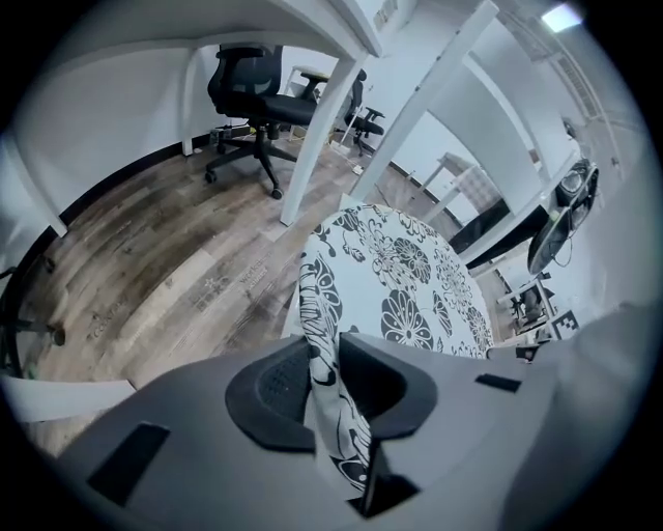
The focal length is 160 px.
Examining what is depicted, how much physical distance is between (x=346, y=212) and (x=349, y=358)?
164 millimetres

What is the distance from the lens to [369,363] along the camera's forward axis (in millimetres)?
74

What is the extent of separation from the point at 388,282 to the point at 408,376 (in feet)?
0.391

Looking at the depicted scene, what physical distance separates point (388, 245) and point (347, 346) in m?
0.158

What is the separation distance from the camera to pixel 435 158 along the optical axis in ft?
5.946

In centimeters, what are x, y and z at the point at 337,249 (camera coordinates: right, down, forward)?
(0.6, -1.5, 15.7)

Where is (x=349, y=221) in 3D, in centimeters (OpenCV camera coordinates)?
(2.3, -5.3, 18.8)

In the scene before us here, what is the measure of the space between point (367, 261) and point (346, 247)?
28 millimetres

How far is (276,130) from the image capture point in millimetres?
607

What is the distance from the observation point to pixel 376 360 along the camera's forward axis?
0.069 metres

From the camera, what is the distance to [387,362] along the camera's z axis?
0.066 meters

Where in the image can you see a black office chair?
(253, 99)

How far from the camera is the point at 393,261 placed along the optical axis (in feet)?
0.638

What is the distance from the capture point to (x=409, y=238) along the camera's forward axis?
228 mm

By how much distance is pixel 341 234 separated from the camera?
169 millimetres
